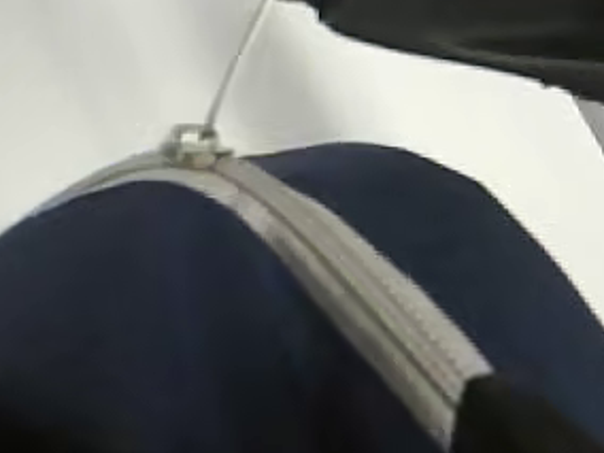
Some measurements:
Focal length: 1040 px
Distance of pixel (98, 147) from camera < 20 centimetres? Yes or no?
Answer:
No
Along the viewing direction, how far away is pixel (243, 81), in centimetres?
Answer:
48.3
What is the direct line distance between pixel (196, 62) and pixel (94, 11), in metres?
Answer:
0.053
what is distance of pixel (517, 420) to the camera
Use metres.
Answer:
0.106
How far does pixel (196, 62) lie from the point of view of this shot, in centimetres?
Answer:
46.7
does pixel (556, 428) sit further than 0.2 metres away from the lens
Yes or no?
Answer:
No
